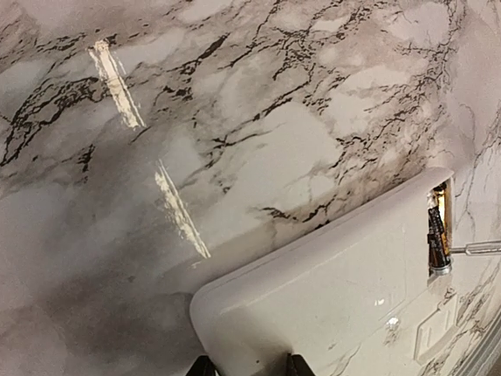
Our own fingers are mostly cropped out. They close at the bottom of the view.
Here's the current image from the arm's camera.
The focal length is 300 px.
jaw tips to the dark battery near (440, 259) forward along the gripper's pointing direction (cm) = 3.5
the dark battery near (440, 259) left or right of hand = right
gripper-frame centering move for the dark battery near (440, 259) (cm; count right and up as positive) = (8.9, 2.0)
